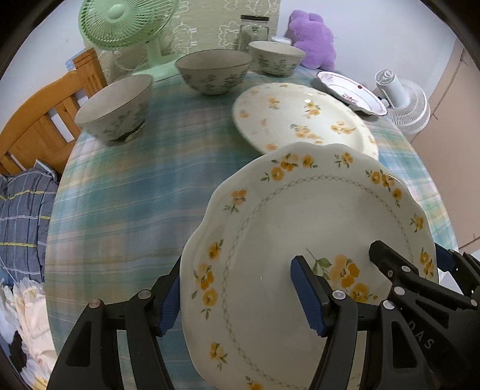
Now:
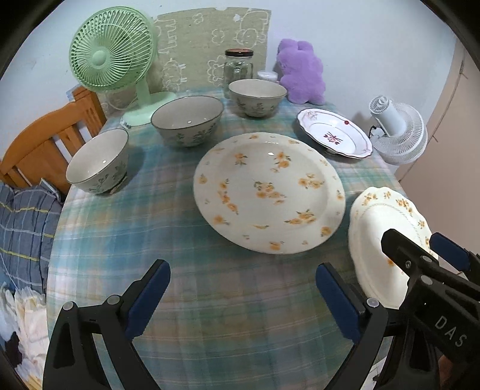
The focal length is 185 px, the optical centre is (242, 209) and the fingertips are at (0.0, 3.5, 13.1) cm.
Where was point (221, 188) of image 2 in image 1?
[261, 126]
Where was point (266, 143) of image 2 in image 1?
[296, 92]
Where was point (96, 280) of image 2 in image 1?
[112, 237]
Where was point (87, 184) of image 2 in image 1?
[103, 122]
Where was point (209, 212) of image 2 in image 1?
[258, 141]
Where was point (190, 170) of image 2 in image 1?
[219, 113]
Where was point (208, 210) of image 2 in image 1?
[257, 139]
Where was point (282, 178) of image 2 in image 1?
[315, 124]
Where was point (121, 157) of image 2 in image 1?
[146, 94]
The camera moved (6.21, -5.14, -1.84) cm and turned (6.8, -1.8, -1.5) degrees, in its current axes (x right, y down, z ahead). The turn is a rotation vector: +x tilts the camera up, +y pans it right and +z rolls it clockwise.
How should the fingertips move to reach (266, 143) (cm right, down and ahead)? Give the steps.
In image 1: (296, 92)
Lens distortion: too large to triangulate
Depth ~ 28.5 cm
Right of the camera ~ 3.9 cm
Down from the camera ~ -10.7 cm
From the fingertips = (right, down, depth) - fingertips = (3.9, -10.7, 28.5) - (0.0, 3.5, 13.1) = (3.9, -14.2, 15.4) cm
Between the fingers? no
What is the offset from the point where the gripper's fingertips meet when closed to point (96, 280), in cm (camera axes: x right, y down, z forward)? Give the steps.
In image 1: (112, 237)
Lens distortion: too large to triangulate
Depth ~ 17.9 cm
Right of the camera ~ -19.8 cm
Down from the camera ~ 9.6 cm
From the fingertips = (right, down, depth) - fingertips = (-19.8, 9.6, 17.9) - (0.0, 3.5, 13.1) = (-19.8, 6.1, 4.8) cm
Between the fingers? no
